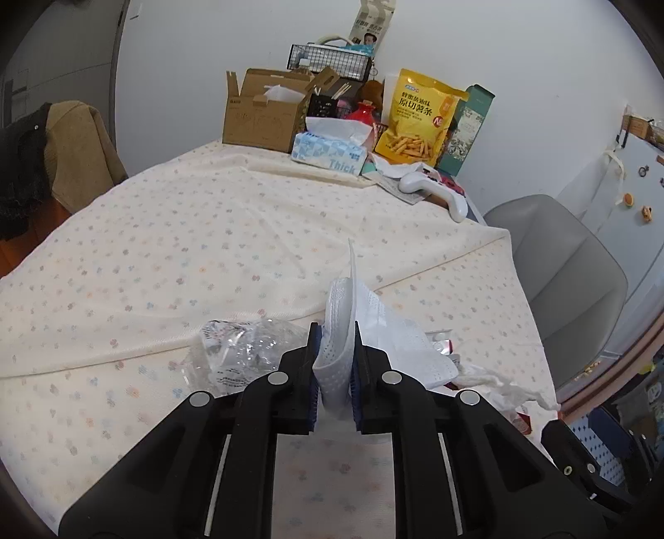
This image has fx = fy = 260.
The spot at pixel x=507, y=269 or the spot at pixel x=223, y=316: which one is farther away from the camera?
the spot at pixel x=507, y=269
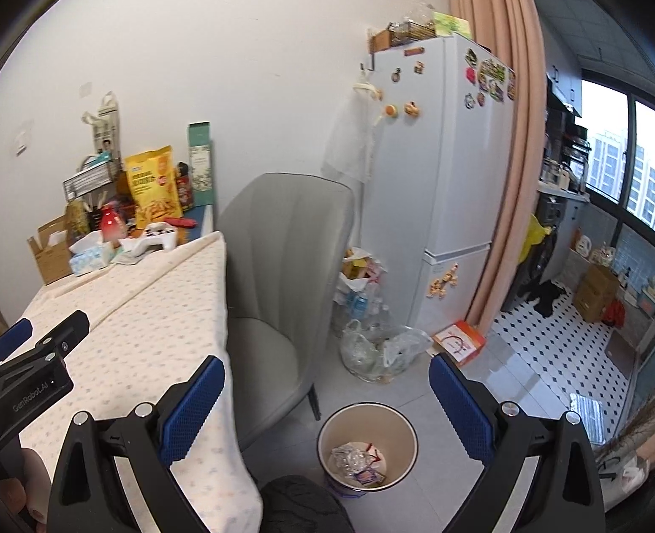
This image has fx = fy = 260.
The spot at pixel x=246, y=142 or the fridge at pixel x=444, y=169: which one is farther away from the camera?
the spot at pixel x=246, y=142
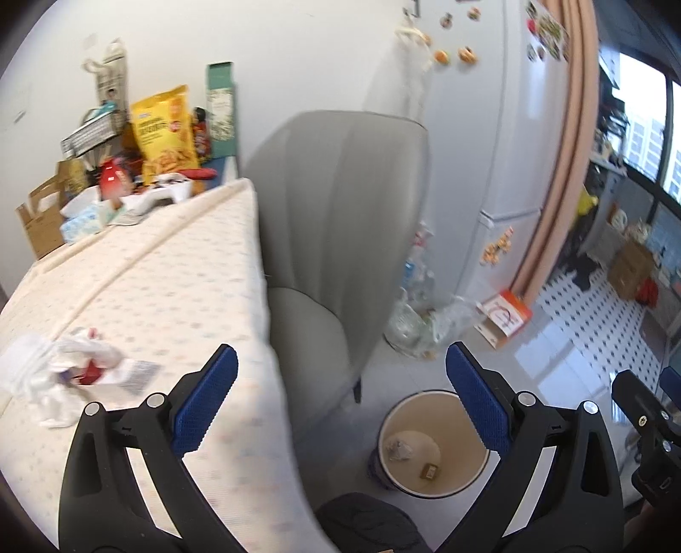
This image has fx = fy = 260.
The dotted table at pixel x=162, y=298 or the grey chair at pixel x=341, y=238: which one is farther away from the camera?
the grey chair
